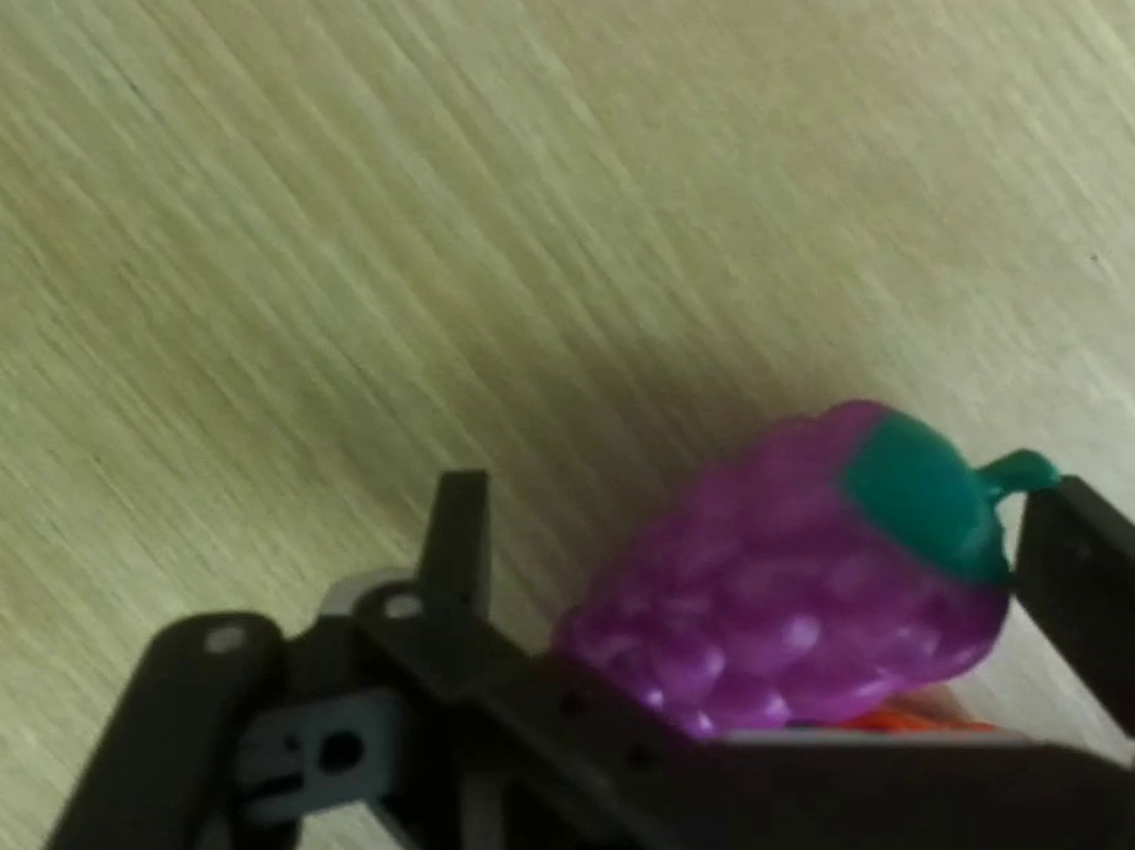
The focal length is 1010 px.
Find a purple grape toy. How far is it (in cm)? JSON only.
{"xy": [780, 564], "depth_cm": 13.6}
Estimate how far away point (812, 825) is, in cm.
7.6
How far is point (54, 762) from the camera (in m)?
0.17
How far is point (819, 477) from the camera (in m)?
0.14
